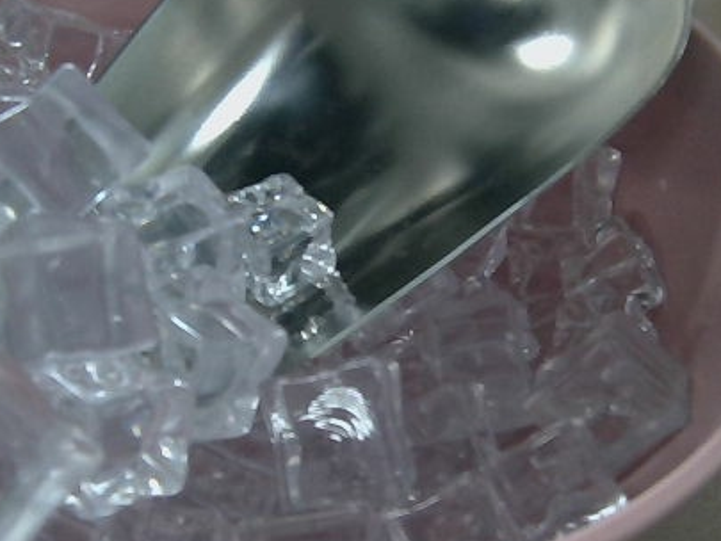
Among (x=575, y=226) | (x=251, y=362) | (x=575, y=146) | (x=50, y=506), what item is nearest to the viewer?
(x=50, y=506)

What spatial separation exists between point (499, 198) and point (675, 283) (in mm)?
50

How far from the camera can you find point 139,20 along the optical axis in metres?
0.23

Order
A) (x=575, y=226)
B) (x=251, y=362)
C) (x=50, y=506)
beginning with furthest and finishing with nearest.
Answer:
1. (x=575, y=226)
2. (x=251, y=362)
3. (x=50, y=506)

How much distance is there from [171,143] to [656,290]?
11.9 centimetres

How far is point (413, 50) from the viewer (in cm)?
19.2

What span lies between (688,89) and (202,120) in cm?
11.5

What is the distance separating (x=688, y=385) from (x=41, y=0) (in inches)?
7.11

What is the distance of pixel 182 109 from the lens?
0.20m

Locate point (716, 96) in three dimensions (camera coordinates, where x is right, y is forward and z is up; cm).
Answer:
(8.2, 19.1, 4.0)

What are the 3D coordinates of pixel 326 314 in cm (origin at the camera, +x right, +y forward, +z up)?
(-0.7, 17.4, -0.9)

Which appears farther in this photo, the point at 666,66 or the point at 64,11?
the point at 64,11

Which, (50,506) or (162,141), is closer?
(50,506)

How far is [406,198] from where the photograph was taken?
18.2cm

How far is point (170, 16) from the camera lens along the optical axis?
7.92 inches

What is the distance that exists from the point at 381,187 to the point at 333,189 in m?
0.01

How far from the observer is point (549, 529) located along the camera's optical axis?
0.495 feet

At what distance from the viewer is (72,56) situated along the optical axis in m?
0.22

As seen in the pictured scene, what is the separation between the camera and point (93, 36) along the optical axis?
0.723ft

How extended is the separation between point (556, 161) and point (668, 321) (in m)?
0.05

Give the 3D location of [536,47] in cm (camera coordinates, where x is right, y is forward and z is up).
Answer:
(4.0, 19.1, 5.1)

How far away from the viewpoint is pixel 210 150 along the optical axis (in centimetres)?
19.0

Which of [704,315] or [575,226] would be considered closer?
[704,315]
